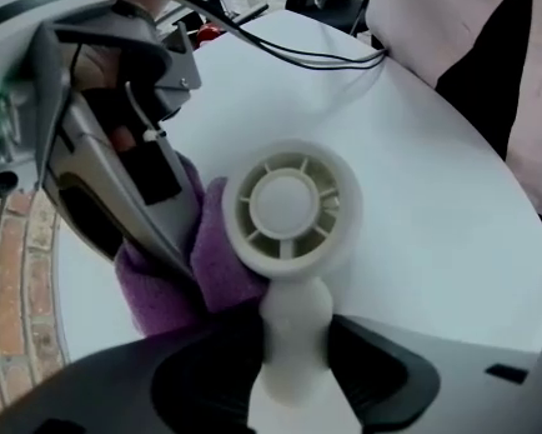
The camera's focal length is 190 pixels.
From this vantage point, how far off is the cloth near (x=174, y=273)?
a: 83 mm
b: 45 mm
a
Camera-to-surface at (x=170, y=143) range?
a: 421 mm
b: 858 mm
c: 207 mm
c
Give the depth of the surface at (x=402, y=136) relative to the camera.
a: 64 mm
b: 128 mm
b
